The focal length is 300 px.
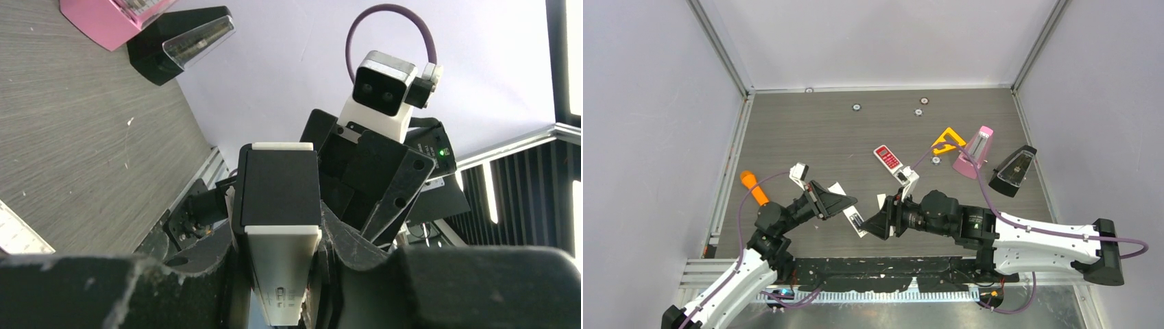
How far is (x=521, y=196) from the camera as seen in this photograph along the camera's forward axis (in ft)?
10.491

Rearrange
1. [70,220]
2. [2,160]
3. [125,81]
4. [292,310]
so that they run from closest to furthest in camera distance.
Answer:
[292,310]
[2,160]
[70,220]
[125,81]

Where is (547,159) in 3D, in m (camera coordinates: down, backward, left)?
(-0.053, -2.673, -2.351)

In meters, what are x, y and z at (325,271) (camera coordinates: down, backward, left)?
(0.028, -0.077, -0.009)

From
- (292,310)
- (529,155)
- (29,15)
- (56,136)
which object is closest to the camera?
(292,310)

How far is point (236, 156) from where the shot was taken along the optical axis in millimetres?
858

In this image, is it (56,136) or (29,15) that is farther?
(29,15)

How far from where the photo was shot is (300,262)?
0.090 metres

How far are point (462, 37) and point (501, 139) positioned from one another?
1.035 ft

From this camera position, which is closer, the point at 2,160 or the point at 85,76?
the point at 2,160

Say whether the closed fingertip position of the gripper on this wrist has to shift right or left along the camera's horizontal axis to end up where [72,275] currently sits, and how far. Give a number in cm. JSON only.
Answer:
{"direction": "left", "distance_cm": 2.1}

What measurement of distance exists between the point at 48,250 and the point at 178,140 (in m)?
0.373

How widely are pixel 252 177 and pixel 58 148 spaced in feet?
1.149

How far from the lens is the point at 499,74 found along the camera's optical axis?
2.544 feet

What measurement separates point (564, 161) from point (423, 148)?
3.127 m

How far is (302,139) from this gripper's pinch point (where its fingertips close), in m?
0.106

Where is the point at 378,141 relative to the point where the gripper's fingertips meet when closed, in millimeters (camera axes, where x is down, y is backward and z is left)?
(-37, -87, -73)

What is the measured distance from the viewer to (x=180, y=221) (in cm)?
50.7

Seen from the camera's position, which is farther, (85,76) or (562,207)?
(562,207)

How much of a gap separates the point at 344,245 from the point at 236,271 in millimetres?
30

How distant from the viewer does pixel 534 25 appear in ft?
2.411

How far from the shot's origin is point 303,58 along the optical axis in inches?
29.96

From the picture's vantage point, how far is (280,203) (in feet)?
0.256

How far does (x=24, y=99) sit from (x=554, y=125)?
1143 mm

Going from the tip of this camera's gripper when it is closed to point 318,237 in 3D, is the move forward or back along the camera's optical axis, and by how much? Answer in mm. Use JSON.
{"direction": "back", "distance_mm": 70}

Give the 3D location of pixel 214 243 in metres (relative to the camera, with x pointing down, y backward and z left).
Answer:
(0.023, -0.086, 0.022)

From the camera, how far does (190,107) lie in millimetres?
753
